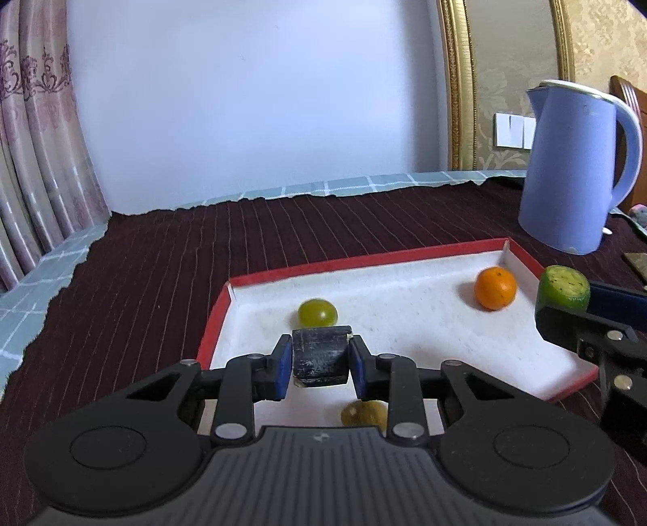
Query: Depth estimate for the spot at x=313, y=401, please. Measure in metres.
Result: about 0.209 metres
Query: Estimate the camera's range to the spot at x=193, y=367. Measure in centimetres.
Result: about 9.0 centimetres
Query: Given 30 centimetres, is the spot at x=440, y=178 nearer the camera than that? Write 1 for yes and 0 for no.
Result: 0
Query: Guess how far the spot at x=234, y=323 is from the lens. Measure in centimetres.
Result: about 28.0 centimetres
